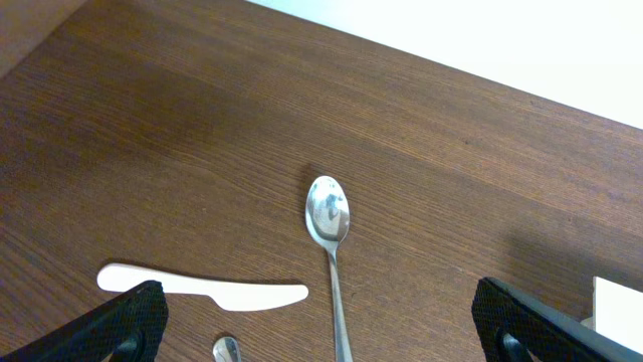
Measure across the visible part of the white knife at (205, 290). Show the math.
Real size ≈ 17.3 cm
Edge pixels: (97, 278), (299, 301)
Size in pixels = √((299 − 97)² + (301 − 278)²) = 203 px
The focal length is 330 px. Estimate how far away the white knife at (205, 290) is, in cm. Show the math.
Distance from the camera = focal length × real size / size in pixels = 330 × 17.3 / 203 = 28.1 cm
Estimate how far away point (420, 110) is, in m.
0.376
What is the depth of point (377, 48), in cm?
41.6
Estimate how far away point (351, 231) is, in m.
0.309
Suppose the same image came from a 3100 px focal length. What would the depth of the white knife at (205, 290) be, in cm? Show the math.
Distance from the camera = focal length × real size / size in pixels = 3100 × 17.3 / 203 = 264.2 cm
